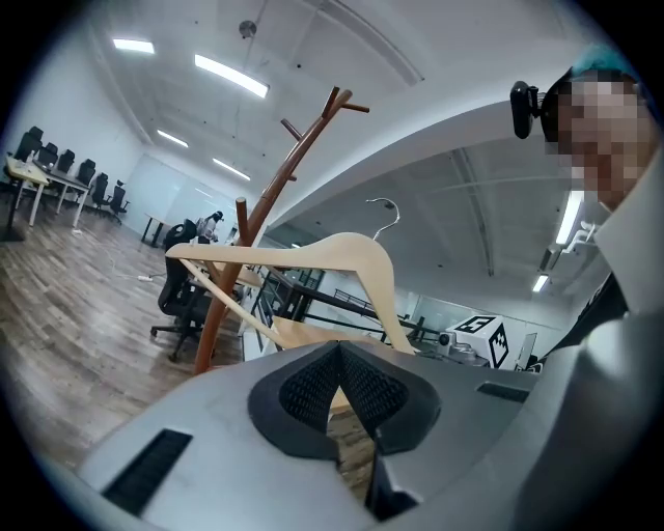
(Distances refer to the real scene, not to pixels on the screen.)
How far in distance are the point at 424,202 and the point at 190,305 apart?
12.383 ft

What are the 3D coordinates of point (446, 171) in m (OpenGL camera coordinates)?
(1.760, 1.455, -1.915)

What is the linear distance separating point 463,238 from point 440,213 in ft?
3.19

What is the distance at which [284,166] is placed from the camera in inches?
12.27

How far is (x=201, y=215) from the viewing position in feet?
13.29

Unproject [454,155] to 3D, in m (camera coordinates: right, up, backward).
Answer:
(1.691, 1.534, -1.588)

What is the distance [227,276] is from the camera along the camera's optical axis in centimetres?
27.8

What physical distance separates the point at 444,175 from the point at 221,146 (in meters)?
6.08

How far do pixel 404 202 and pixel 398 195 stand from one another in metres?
0.22

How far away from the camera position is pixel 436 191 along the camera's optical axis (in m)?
2.36

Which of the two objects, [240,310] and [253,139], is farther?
[253,139]

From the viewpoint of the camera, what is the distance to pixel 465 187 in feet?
6.33

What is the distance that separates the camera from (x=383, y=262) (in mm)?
176

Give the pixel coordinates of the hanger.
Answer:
(342,250)

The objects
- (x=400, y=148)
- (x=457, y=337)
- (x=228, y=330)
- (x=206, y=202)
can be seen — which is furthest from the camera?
(x=206, y=202)

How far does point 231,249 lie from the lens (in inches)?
6.10

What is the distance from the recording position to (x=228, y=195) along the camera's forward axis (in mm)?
4533

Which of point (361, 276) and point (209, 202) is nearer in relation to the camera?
point (361, 276)
